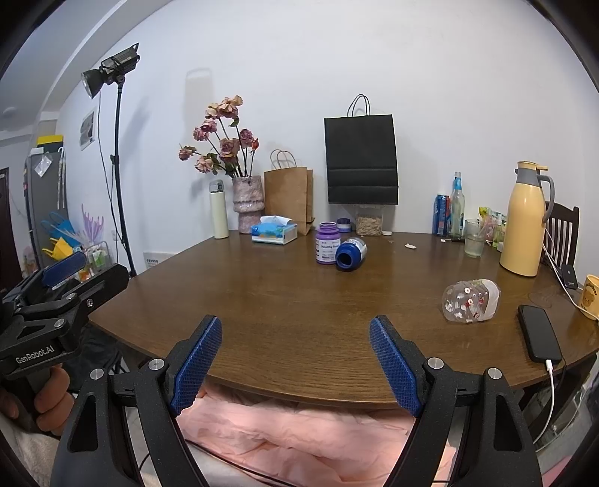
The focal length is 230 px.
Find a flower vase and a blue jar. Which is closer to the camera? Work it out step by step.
Flower vase: pixel (248, 195), depth ≈ 88.4 cm
Blue jar: pixel (350, 254), depth ≈ 50.7 cm
Depths: 50.7 < 88.4
Closer to the camera: blue jar
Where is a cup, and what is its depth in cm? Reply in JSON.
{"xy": [473, 227], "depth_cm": 54.2}
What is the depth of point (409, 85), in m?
0.655
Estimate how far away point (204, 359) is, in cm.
8.6
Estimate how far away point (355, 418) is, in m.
0.233
